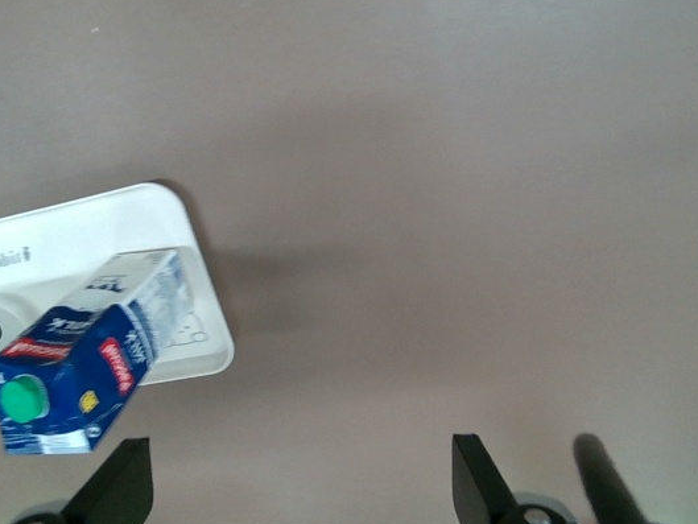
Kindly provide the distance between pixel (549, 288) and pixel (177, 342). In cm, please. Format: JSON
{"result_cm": 39.1}
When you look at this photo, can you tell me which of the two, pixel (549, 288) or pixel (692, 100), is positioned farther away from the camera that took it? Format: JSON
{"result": "pixel (549, 288)"}
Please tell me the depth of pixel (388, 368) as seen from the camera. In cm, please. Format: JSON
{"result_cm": 55.2}
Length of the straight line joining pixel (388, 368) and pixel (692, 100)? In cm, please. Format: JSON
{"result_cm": 37.0}
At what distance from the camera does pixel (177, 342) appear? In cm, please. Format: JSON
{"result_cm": 55.2}
